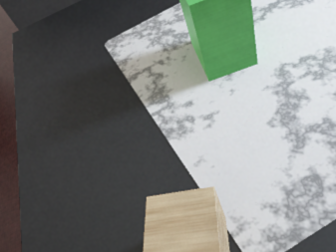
The 3D distance between the surface at column 257, row 45 and the surface at column 113, row 46 comes to 22.4cm.
The depth of the block at column 186, row 239 is 19.1cm.
The camera is separated from the surface at column 257, row 45 by 38.3cm.
Of the surface at column 113, row 46 and the surface at column 55, row 19, the one with the larger depth is the surface at column 55, row 19.
The distance between the lens and the surface at column 298, row 59 is 34.4cm.
